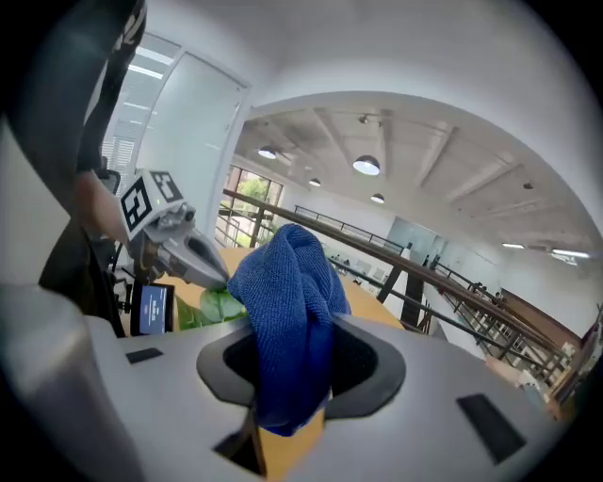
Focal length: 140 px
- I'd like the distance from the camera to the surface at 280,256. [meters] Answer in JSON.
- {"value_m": 0.094}
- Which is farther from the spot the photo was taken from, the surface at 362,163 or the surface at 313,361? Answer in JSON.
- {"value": "surface at 362,163"}
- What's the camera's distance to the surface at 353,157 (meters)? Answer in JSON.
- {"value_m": 4.402}
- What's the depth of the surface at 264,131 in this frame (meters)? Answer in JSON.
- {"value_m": 3.861}
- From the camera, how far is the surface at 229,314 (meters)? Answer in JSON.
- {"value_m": 0.166}
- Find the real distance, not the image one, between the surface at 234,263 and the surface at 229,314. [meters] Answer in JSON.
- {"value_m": 0.464}
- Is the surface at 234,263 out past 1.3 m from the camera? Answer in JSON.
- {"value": false}
